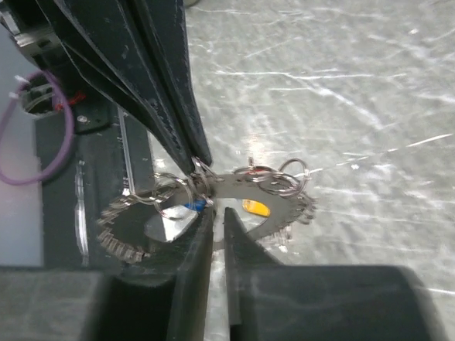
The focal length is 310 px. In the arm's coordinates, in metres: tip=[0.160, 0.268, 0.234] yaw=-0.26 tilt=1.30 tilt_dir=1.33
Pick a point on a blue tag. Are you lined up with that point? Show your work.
Blue tag: pixel (199, 205)
Where the gripper would land if lowered straight down: (241, 270)
Offset right in the image ≈ -0.009 m
Offset up in the image ≈ 0.006 m
Image right, in the arm's axes = (cos(yaw), sin(yaw)) = (cos(-0.26), sin(-0.26)) = (0.966, -0.257)
Image up, in the arm's axes = (-sin(yaw), cos(yaw)) = (0.257, 0.966)
Move = offset right × image right + offset up × image up = -0.009 × (0.966, -0.257) + 0.006 × (0.257, 0.966) = (-0.007, 0.008) m
Target = tip + move = (0.160, 0.268) + (-0.007, 0.008) = (0.153, 0.276) m
Length of the move = √((-0.007)² + 0.008²) = 0.011 m
Lined up (within 0.02 m)? 0.011 < 0.02, so yes
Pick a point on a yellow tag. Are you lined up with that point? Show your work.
Yellow tag: pixel (254, 209)
Where the gripper would land if lowered straight down: (241, 270)
Offset right in the image ≈ 0.017 m
Offset up in the image ≈ 0.073 m
Image right, in the arm's axes = (cos(yaw), sin(yaw)) = (cos(-0.26), sin(-0.26)) = (0.966, -0.257)
Image up, in the arm's axes = (-sin(yaw), cos(yaw)) = (0.257, 0.966)
Move = offset right × image right + offset up × image up = 0.017 × (0.966, -0.257) + 0.073 × (0.257, 0.966) = (0.035, 0.066) m
Target = tip + move = (0.160, 0.268) + (0.035, 0.066) = (0.195, 0.334) m
Length of the move = √(0.035² + 0.066²) = 0.075 m
Lined up (within 0.02 m)? 0.075 ≥ 0.02, so no
